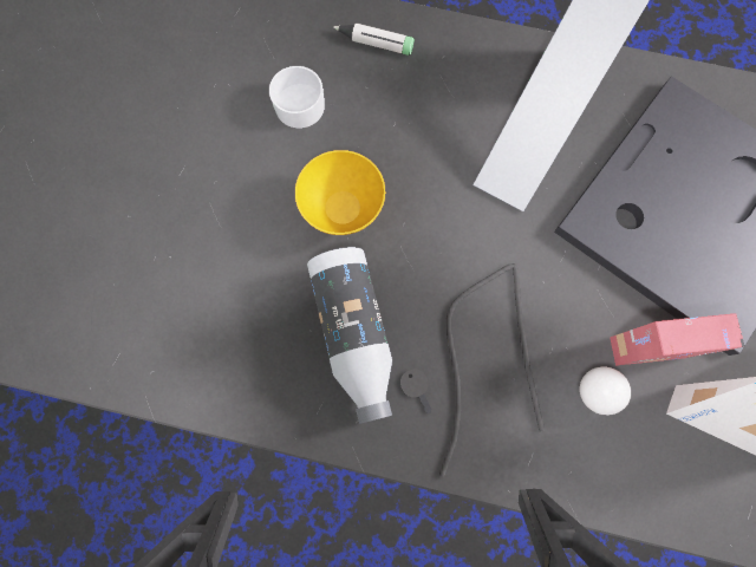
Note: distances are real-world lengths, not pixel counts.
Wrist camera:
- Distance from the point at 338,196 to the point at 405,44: 7 inches
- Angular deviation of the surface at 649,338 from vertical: 0°
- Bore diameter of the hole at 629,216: 1 inch
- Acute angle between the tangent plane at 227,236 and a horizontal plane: 0°
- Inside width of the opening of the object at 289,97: 2 inches
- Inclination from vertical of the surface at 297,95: 90°
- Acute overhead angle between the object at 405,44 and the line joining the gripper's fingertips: 17°
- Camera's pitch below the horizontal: 76°
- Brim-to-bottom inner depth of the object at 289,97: 1 inch
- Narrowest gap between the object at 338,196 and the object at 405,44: 6 inches
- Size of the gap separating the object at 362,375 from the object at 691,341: 8 inches
